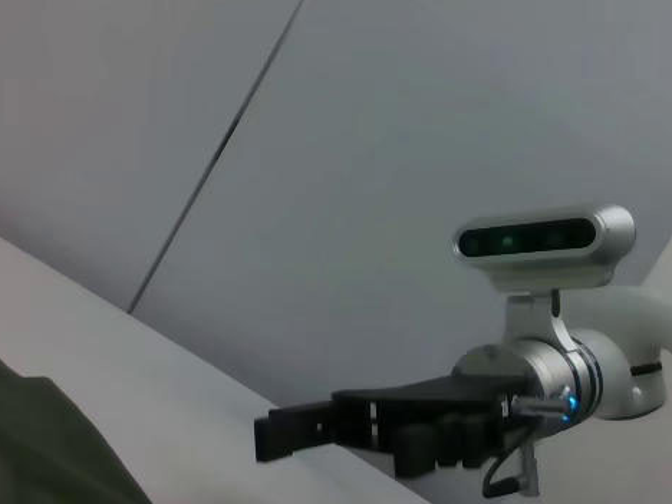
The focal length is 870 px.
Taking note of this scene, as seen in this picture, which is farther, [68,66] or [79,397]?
[68,66]

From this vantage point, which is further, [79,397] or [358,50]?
[358,50]

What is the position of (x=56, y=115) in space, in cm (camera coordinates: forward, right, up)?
(83.4, -26.9, 13.2)

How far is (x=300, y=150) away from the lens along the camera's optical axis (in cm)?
81.4

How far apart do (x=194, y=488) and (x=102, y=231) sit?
37.3cm

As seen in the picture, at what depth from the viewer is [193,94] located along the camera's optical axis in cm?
82.0

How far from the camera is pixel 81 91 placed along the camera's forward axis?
83.0cm

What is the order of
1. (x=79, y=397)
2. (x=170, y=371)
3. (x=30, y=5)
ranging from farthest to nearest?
(x=30, y=5) → (x=170, y=371) → (x=79, y=397)

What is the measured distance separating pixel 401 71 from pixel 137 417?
0.40 m

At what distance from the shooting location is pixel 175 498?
510 mm

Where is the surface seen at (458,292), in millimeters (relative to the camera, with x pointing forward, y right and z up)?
(814, 113, -37)

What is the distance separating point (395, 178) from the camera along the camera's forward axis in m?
0.81

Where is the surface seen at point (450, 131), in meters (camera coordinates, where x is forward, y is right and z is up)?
(0.801, 0.103, 0.110)

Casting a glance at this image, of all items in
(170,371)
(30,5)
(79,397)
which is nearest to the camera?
(79,397)

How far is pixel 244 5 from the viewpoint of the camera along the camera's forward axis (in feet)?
2.65

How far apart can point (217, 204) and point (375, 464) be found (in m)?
0.28

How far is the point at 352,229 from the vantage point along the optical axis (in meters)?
0.82

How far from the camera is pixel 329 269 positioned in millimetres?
823

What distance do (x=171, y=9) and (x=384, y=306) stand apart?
1.123ft

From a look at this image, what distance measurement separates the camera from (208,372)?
769mm

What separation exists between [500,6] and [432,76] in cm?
8.4

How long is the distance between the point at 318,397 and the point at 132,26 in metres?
0.39
